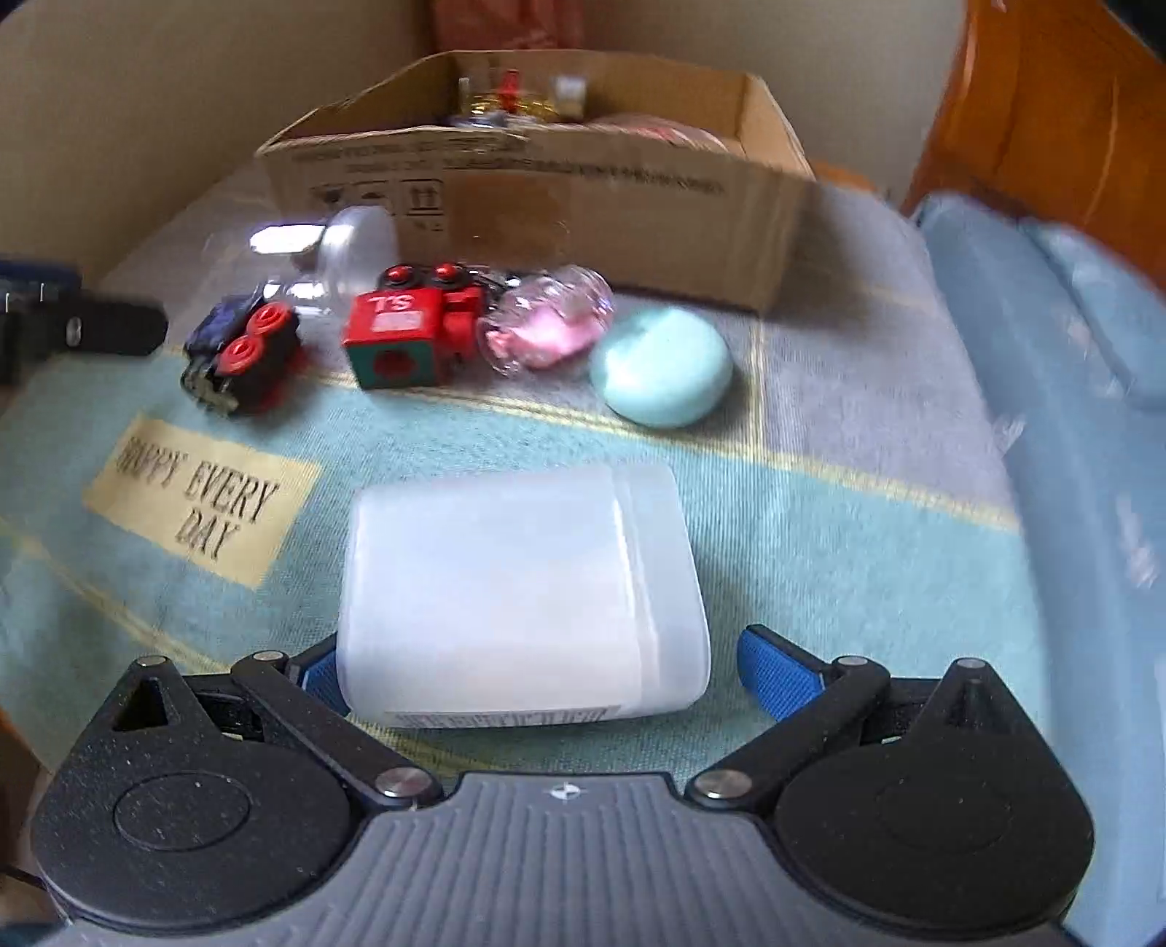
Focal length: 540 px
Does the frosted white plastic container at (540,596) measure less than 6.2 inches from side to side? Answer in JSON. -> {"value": true}
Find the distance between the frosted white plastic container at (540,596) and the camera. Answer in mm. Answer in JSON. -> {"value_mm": 106}
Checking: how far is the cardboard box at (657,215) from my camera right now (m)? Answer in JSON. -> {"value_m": 0.197}
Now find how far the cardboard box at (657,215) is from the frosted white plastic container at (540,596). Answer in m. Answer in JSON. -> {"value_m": 0.168}
